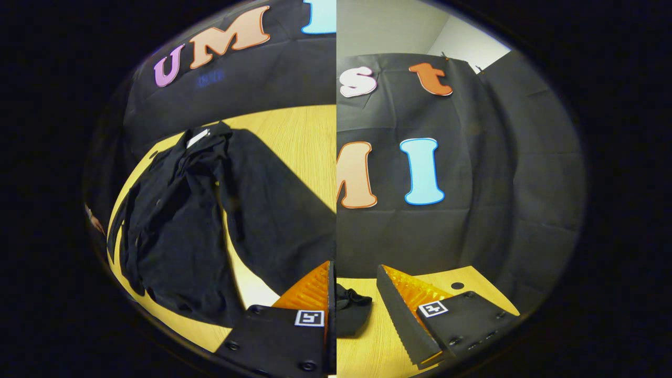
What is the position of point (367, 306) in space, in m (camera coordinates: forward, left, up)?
(0.406, -0.100, -0.328)

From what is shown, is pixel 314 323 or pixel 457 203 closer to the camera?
pixel 314 323

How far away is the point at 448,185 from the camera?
0.596 metres

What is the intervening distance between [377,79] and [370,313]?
115.6 cm

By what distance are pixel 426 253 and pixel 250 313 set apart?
2.382 ft

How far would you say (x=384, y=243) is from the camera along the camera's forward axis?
67.7 cm

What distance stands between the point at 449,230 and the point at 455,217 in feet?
0.215

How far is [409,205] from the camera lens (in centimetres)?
65.0

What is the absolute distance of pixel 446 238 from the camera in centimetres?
59.9

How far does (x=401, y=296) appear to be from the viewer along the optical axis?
92 mm

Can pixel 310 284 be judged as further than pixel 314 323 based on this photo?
Yes

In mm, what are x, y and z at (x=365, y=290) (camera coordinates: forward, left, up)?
(537, -117, -342)

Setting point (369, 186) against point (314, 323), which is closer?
point (314, 323)

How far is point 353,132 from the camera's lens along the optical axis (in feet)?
2.330

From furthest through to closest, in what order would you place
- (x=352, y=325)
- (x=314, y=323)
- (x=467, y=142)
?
(x=467, y=142) > (x=352, y=325) > (x=314, y=323)

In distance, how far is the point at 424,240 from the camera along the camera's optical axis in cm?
62.6

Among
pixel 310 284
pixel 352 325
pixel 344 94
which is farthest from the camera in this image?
pixel 344 94

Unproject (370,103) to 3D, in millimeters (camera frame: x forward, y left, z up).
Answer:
(684, -181, 557)

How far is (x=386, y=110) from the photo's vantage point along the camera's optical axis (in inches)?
26.18

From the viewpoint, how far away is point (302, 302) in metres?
0.089

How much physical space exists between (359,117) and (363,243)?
2.118 ft

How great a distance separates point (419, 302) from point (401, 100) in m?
0.895

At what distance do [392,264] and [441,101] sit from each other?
92.2 centimetres
